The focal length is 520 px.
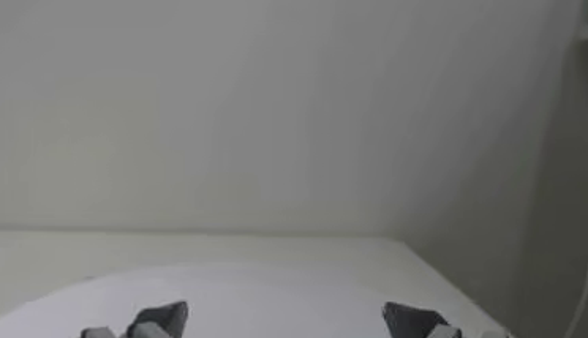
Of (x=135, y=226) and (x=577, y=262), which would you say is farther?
(x=577, y=262)

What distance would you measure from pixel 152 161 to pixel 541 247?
0.55m

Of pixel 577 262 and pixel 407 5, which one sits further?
pixel 577 262

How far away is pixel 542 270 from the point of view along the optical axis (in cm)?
75.2

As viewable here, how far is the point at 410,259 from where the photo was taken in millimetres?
617

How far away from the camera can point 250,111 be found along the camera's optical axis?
0.63 metres

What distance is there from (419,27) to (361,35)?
75 millimetres

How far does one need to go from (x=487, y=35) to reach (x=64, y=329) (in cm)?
58.5

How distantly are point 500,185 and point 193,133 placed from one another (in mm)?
415

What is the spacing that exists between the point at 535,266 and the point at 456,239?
0.13 meters

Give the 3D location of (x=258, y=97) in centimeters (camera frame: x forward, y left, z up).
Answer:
(62.9, 4.4, 8.6)

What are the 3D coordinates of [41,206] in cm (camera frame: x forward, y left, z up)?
(60.5, 30.5, -4.5)

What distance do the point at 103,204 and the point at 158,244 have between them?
0.09 m

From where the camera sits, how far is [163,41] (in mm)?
595

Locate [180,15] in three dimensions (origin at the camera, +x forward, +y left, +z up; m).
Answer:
(0.593, 0.130, 0.176)

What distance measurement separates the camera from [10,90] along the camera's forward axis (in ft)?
1.89

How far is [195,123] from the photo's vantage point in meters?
0.62

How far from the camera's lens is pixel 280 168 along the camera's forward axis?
652mm

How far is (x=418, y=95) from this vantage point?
66.7 centimetres

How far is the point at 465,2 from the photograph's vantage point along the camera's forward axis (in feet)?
2.15

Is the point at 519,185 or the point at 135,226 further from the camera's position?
the point at 519,185
